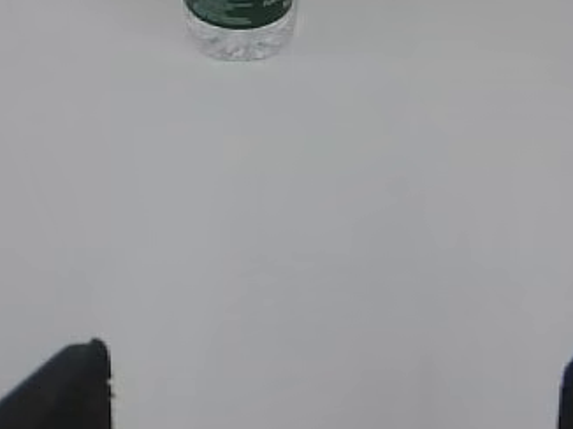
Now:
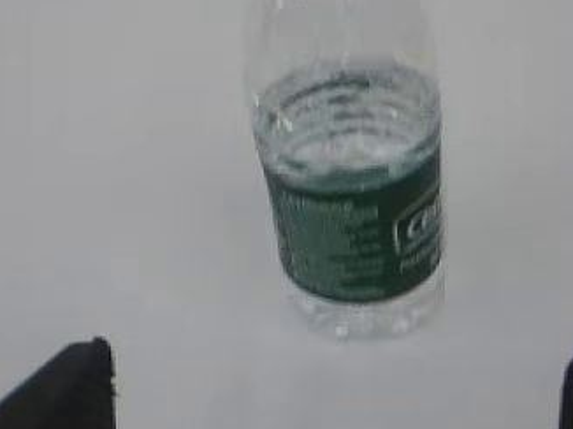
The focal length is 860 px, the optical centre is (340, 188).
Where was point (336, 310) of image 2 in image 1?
[219, 34]
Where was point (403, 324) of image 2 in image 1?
[266, 49]
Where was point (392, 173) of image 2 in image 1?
out of view
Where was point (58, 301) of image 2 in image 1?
[20, 21]
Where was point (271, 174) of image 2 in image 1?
out of view
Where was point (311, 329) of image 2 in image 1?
[202, 50]
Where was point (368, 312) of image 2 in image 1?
[241, 37]
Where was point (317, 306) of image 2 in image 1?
[206, 31]
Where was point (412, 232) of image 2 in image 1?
out of view
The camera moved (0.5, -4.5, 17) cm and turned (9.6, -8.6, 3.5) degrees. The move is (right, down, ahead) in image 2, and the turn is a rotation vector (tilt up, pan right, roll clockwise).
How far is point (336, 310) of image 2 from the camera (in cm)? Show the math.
Same point in image 1: (219, 34)
Lens distortion: small
With the camera's turn undone = (219, 34) rotated by (-9.6, 8.6, -3.5) degrees = (345, 184)
Shift in y = 184 - 310 = -126 px
Pixels from centre = 184 - 188 = -4 px
Depth = (focal length * move down - pixels from centre * move ahead) / shift = (860 * (-4.5) - (-4) * 17) / (-126) = (-3870 - (-68)) / (-126) = -3802 / (-126) = 30.2 cm
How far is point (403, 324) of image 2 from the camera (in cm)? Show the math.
Same point in image 1: (266, 49)
Lens distortion: small
With the camera's turn undone = (266, 49) rotated by (-9.6, 8.6, -3.5) degrees = (392, 195)
Shift in y = 195 - 324 = -129 px
Pixels from centre = 195 - 188 = 7 px
Depth = (focal length * move down - pixels from centre * move ahead) / shift = (860 * (-4.5) - 7 * 17) / (-129) = (-3870 - 119) / (-129) = -3989 / (-129) = 30.9 cm
